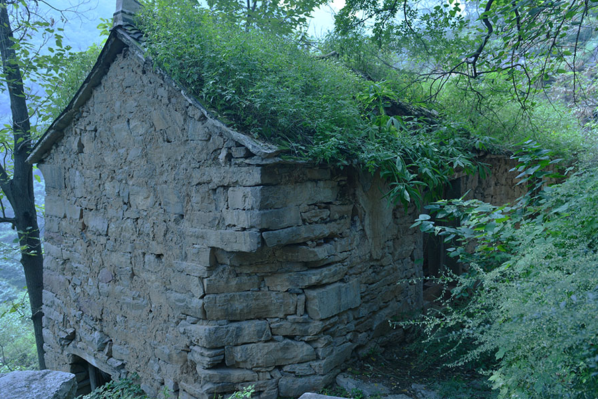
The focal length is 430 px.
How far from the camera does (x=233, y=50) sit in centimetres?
418

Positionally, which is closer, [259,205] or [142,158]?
[259,205]

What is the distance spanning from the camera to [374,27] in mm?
6104

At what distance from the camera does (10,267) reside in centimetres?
2504

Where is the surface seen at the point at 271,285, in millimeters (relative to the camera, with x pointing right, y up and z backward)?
(-266, -809, -4057)

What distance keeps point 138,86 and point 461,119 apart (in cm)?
434

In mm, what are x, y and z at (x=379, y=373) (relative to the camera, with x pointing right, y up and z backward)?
(817, -1755, -4370)

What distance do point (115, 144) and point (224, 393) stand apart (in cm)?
305

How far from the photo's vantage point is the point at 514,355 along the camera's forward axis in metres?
2.54

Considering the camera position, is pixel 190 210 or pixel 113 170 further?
pixel 113 170

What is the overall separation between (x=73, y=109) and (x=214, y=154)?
8.96 ft

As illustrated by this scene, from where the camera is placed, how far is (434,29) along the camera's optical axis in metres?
6.47

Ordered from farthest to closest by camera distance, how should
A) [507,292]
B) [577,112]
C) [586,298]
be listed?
[577,112] > [507,292] > [586,298]

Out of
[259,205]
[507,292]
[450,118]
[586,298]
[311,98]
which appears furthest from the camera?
[450,118]

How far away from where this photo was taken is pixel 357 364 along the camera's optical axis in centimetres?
444

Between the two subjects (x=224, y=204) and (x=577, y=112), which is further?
(x=577, y=112)

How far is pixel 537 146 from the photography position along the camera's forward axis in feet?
13.2

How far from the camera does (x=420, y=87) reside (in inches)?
266

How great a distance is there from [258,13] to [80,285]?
605cm

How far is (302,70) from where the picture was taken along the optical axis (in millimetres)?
4784

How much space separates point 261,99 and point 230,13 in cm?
408

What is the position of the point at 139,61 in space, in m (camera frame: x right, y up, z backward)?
(-1.74, 1.51, -4.59)

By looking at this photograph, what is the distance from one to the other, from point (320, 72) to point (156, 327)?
3.34 m
